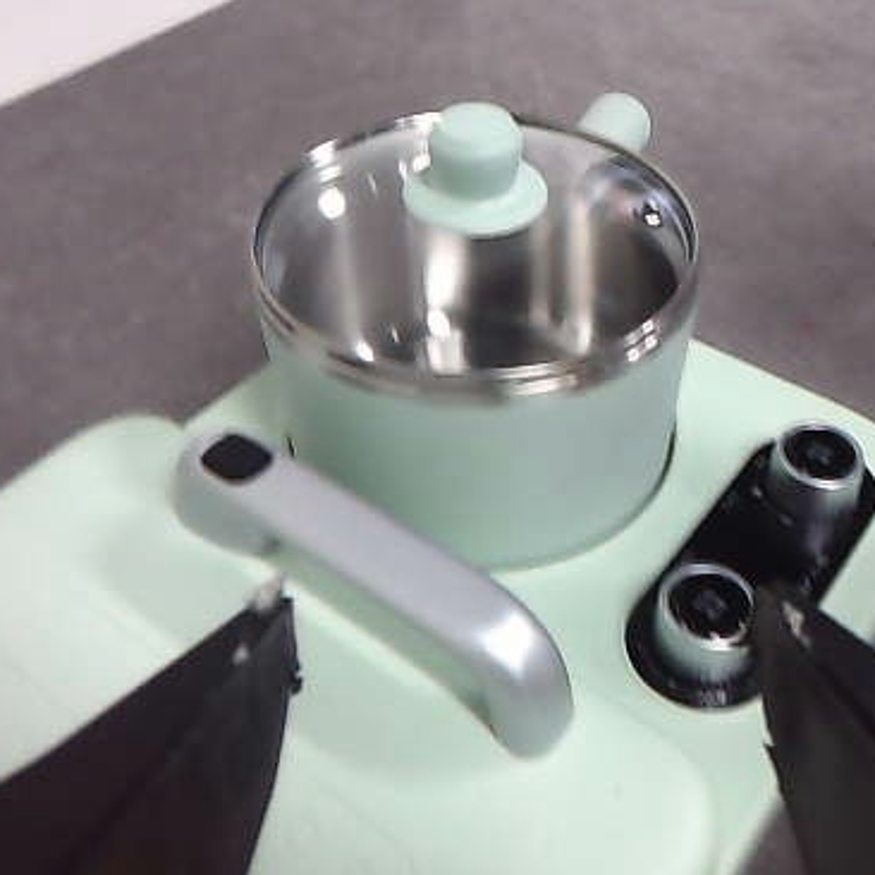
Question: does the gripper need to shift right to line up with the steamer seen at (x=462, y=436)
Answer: nope

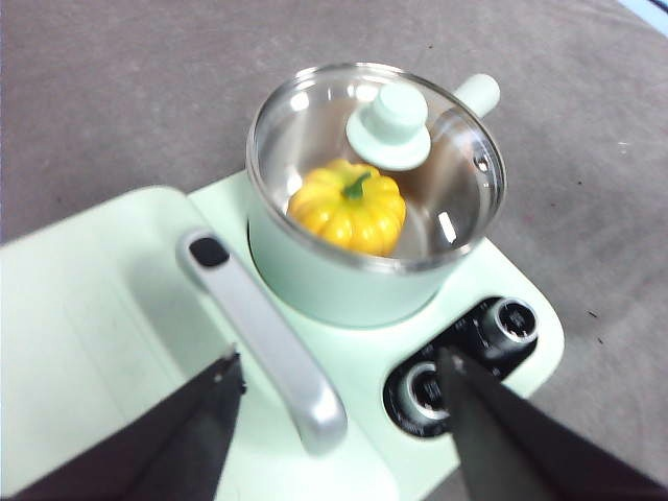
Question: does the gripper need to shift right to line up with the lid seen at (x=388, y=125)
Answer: yep

